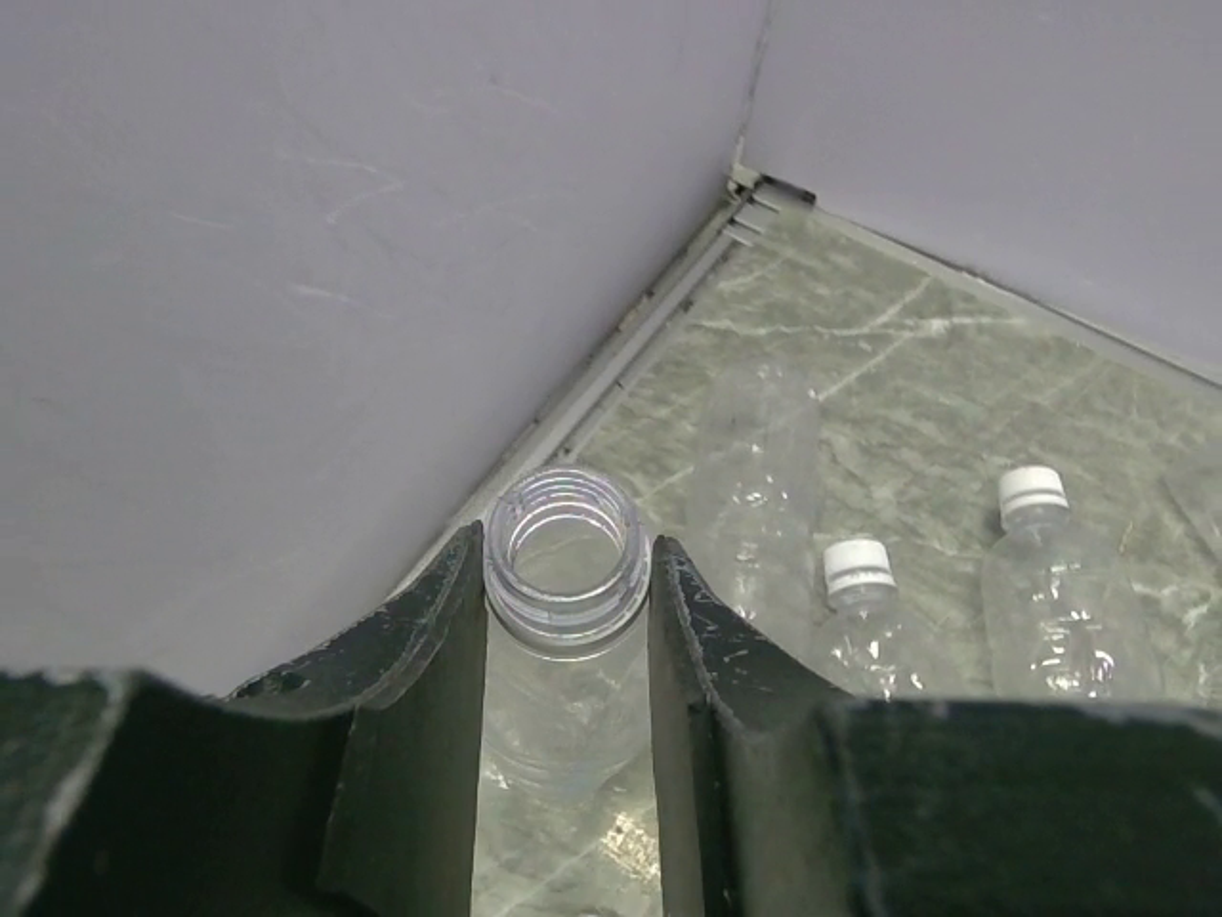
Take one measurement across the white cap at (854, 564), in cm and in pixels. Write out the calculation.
Real size ≈ 2.9 cm
Opposite edges: (825, 569), (888, 560)
Size in the image = √((888 - 825)² + (569 - 560)²) = 64 px
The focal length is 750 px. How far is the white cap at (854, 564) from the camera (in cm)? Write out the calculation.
Distance = focal length × real size / size in the image = 750 × 2.9 / 64 = 34.0 cm
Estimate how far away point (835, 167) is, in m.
0.532
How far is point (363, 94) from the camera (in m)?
0.220
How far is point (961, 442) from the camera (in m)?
0.439
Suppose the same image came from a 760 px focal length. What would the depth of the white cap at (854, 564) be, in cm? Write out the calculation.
Distance = focal length × real size / size in the image = 760 × 2.9 / 64 = 34.4 cm
